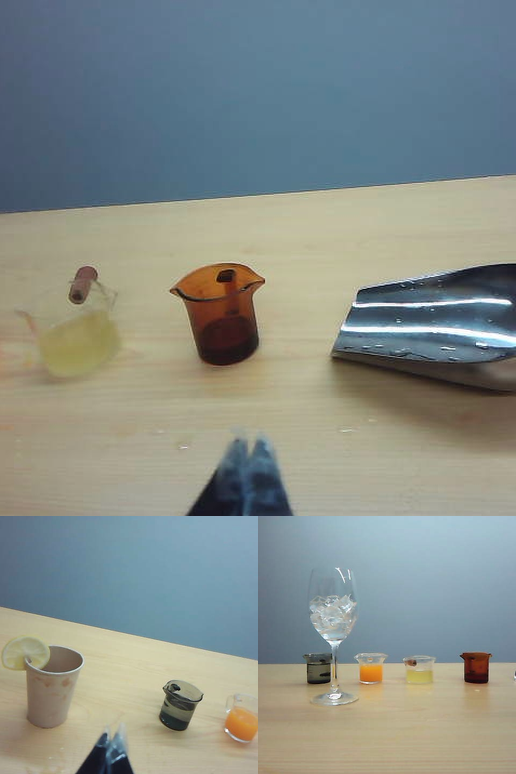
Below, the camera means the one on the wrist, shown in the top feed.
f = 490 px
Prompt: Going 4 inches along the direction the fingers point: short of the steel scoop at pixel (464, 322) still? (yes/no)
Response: Yes.

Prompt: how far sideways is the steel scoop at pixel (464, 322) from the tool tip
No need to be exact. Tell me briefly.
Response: 5 inches to the right, more or less.

